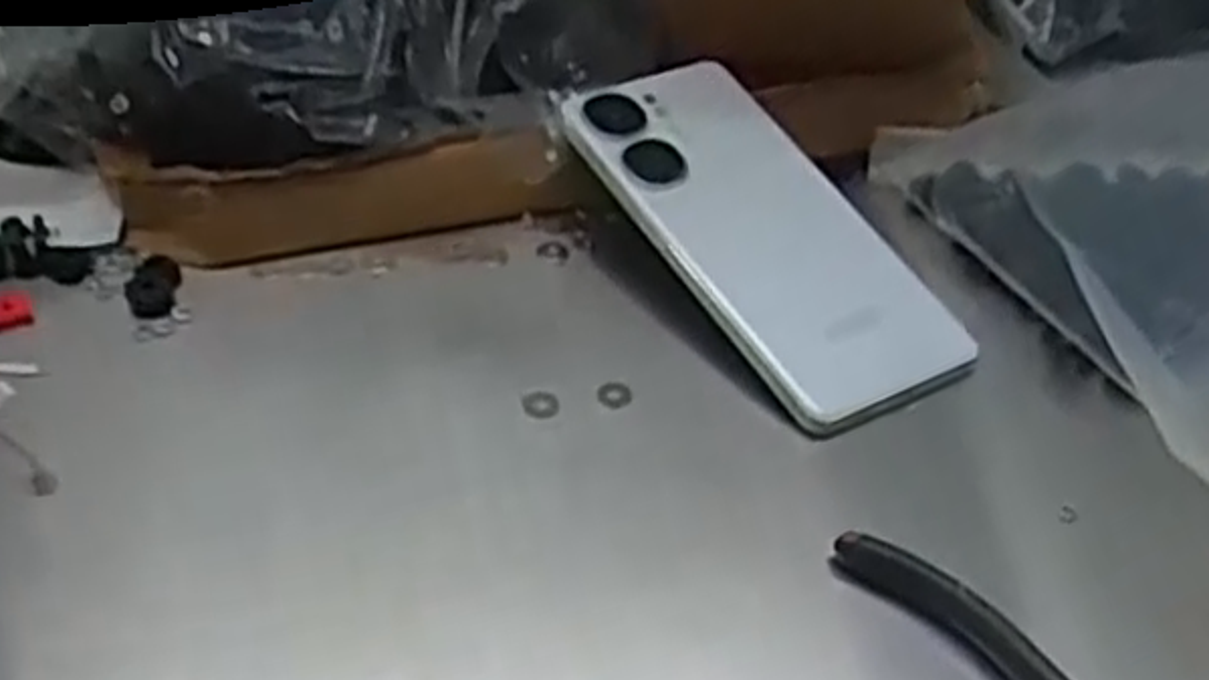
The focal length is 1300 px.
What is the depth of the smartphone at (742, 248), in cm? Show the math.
Edge pixels: (620, 83), (905, 403)
Physical size across the view ≈ 14.9 cm
Size in the image = √((905 − 620)² + (403 − 83)²) = 429 px
Distance = focal length × physical size / size in the image = 1300 × 14.9 / 429 = 45.2 cm
